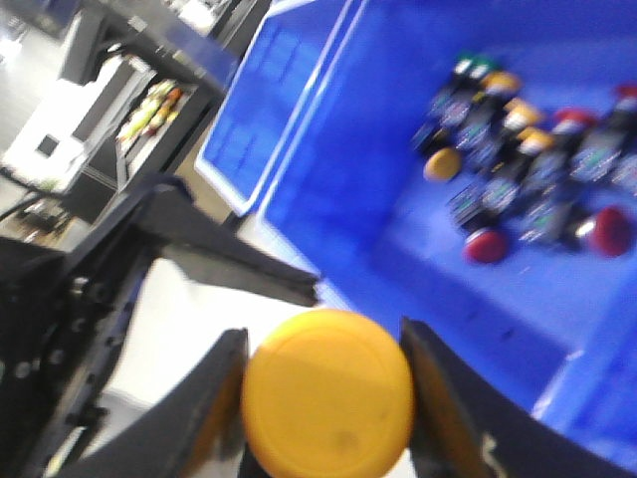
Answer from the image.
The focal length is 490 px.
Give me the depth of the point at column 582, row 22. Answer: ~44 centimeters.
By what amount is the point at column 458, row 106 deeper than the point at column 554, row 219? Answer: ~15 centimeters.
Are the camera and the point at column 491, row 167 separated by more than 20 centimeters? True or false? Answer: True.
